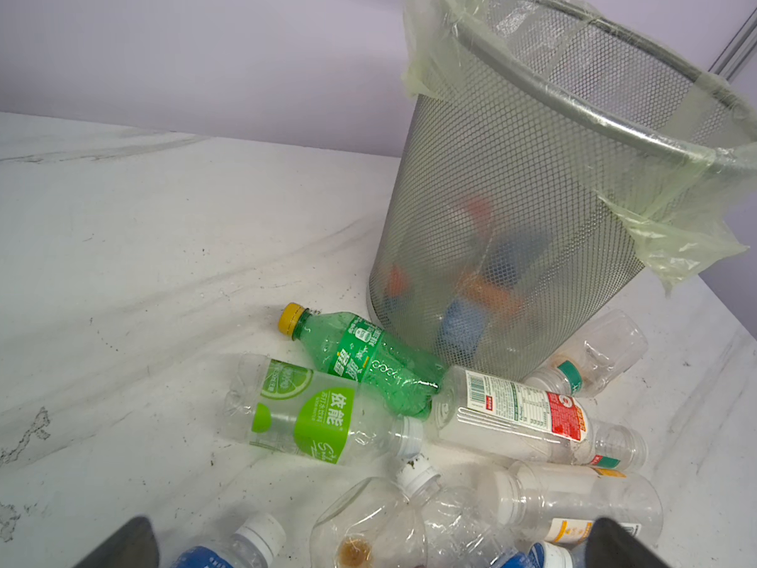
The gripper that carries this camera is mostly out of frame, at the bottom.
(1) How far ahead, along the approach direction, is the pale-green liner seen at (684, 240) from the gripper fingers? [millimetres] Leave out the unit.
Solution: 198
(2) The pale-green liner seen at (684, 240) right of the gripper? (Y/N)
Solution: Y
